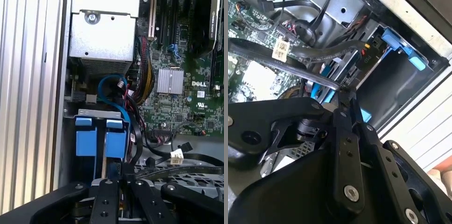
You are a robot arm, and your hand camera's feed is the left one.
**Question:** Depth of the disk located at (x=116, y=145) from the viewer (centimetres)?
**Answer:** Roughly 19.2 centimetres from the viewpoint.

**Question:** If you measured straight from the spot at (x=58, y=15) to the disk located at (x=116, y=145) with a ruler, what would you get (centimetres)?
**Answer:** Best guess: 28.5 centimetres.

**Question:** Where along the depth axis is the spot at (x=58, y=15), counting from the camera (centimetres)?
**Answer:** Its depth is about 34.4 centimetres.

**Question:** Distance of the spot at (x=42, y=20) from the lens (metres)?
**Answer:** Its depth is about 0.342 metres.

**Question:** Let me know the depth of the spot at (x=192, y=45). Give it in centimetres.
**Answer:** About 30.7 centimetres from the camera.

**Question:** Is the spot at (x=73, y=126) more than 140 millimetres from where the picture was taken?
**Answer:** yes

